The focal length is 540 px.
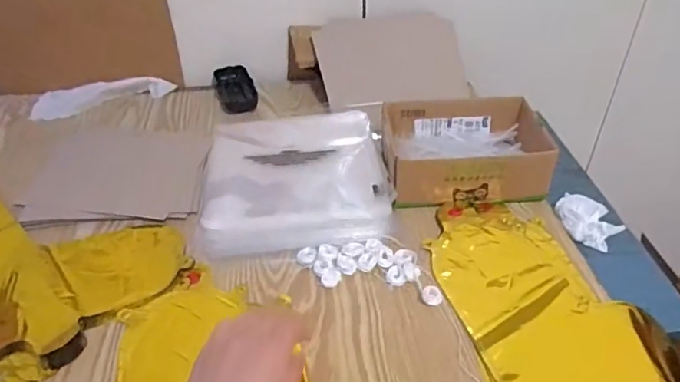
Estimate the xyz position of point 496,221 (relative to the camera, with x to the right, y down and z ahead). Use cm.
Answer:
(17.4, 3.4, 60.4)

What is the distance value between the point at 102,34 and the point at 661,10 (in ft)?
4.631

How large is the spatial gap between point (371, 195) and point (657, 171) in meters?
1.256

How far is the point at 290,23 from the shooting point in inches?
33.13

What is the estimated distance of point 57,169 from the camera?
69.2 cm

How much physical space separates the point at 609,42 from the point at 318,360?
765 millimetres

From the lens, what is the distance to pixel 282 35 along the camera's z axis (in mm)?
850

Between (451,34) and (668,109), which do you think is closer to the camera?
(451,34)

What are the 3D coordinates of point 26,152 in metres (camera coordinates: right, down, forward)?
(-0.420, -0.052, 0.727)

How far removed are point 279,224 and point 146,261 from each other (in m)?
0.146

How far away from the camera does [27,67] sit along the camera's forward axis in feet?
2.711

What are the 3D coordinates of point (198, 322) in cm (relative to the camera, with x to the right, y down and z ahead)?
(-13.5, 12.5, 51.7)

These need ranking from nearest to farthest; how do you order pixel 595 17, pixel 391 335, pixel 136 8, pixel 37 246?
pixel 391 335 → pixel 37 246 → pixel 136 8 → pixel 595 17

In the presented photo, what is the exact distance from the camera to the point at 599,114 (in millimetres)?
1006

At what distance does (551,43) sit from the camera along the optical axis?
2.977 feet

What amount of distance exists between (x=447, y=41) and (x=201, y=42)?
373 mm

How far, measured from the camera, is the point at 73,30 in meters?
0.796

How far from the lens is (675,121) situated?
148.4cm

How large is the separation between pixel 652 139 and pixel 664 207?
19.6 centimetres

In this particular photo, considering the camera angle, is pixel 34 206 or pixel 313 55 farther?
pixel 313 55

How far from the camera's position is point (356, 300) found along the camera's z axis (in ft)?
1.758

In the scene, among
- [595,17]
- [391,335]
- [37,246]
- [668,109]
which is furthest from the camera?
[668,109]
